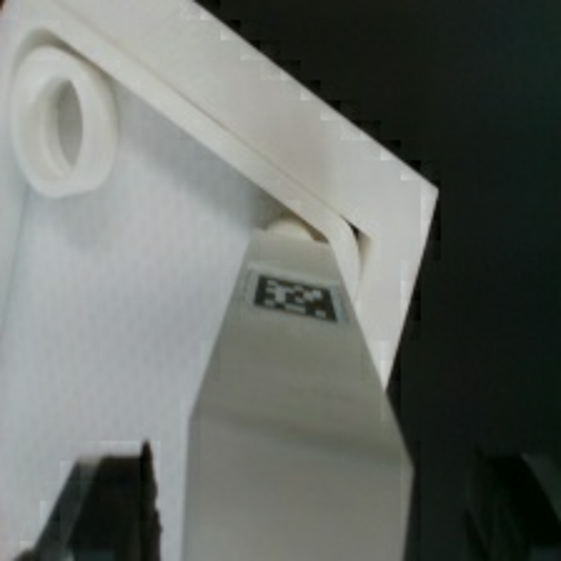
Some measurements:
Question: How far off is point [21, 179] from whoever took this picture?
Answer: ~19.0cm

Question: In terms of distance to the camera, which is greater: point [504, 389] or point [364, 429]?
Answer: point [504, 389]

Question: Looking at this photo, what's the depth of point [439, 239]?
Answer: ~18.9cm

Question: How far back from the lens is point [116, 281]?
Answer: ~19.3cm

